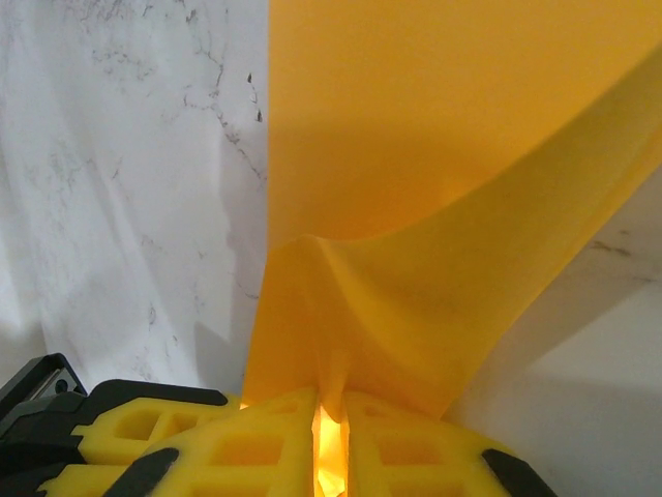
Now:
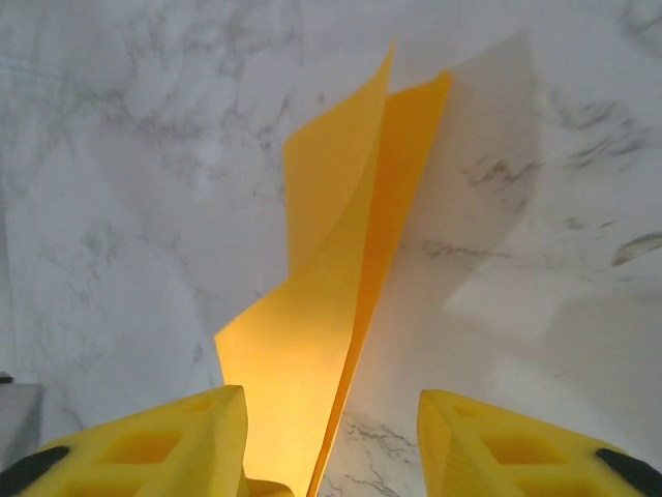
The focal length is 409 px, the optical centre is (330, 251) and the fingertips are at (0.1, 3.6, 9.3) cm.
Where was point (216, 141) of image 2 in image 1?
[139, 15]
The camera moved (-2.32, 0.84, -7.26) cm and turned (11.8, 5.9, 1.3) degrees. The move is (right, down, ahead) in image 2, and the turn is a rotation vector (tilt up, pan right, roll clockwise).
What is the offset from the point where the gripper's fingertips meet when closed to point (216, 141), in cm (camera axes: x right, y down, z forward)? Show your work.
Match in image 1: (139, 15)
Lens distortion: small
Without the rotation = (139, 15) rotated by (-11.8, -5.9, -1.3) degrees = (101, 112)
Parallax in x = 101 - 216 = -115 px
Pixels from centre = 101 - 330 = -229 px
Depth = (focal length × move right - pixels from centre × move ahead) / parallax = (409 × (-2.32) - (-229) × (-7.26)) / (-115) = (-948.88 - 1662.54) / (-115) = -2611.42 / (-115) = 22.7 cm
Right of the camera = (x - centre x) × depth / focal length = (216 - 330) × 22.7 / 409 = -6.3 cm
Down from the camera = (y - centre y) × depth / focal length = (141 - 251) × 22.7 / 409 = -6.1 cm
Offset = (right, down, depth) - fingertips = (-6.3, -6.1, 22.7) - (0.1, 3.6, 9.3) = (-6.4, -9.7, 13.4) cm
Would closing now pinch that exact spot? no
